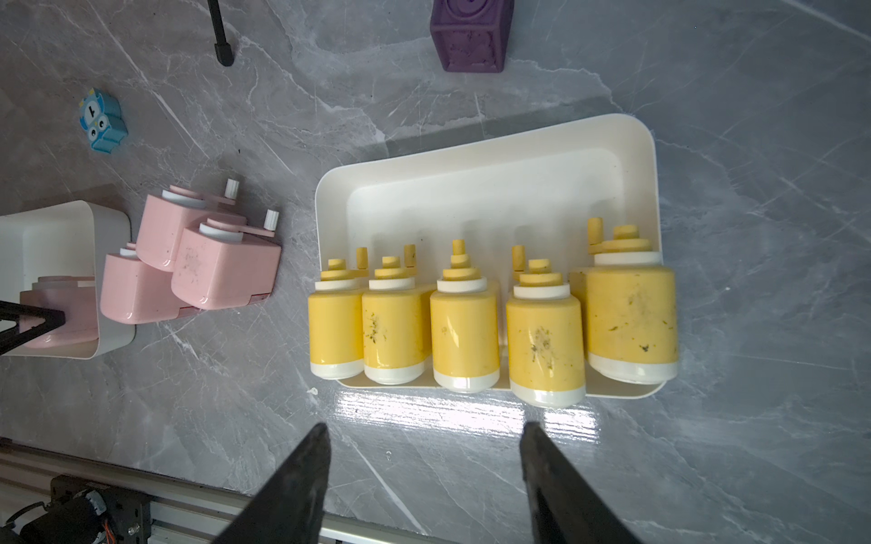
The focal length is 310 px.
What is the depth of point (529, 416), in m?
0.270
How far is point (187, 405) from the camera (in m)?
0.390
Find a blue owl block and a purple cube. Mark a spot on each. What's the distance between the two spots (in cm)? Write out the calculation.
Blue owl block: pixel (101, 121), depth ≈ 40.5 cm
Purple cube: pixel (470, 25), depth ≈ 23.0 cm
Gap across the image ≈ 46.6 cm
Depth gap = 40.5 − 23.0 = 17.5 cm
Distance = √(gap across the image² + depth gap²) = √(46.6² + 17.5²) = 49.8 cm
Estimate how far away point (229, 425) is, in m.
0.371
